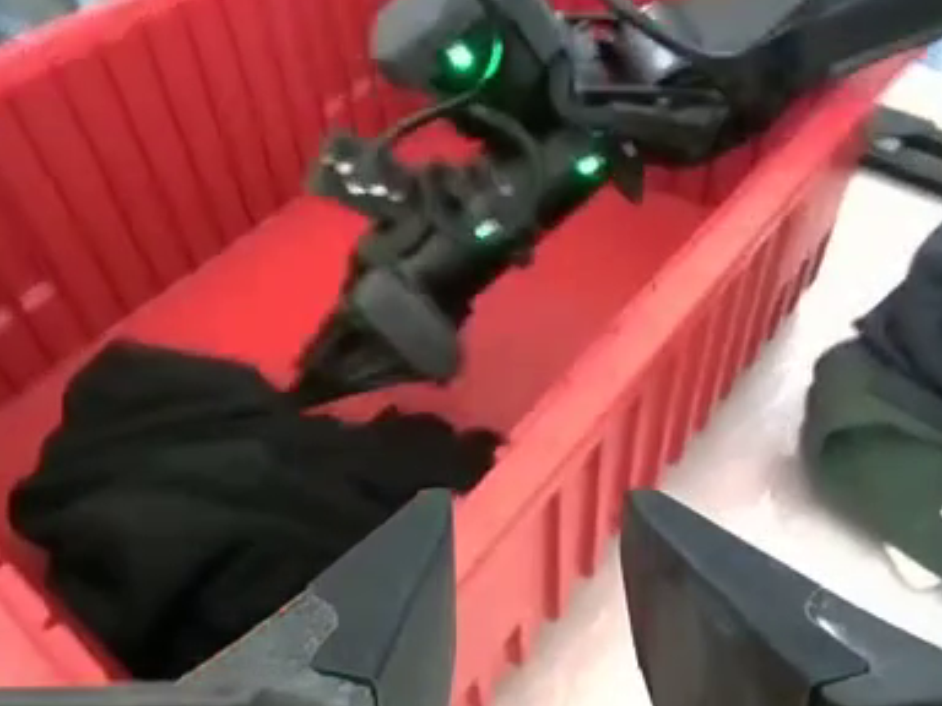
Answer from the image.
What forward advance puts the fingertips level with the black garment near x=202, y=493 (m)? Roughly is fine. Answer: Close to 0.26 m.
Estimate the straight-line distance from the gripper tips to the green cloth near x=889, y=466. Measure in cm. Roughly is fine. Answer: Roughly 41 cm.
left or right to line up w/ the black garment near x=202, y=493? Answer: Left, that's it.
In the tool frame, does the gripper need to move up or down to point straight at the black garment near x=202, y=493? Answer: It's down.
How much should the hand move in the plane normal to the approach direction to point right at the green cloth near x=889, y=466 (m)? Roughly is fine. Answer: You'd move 0.23 m right and 0.14 m down.
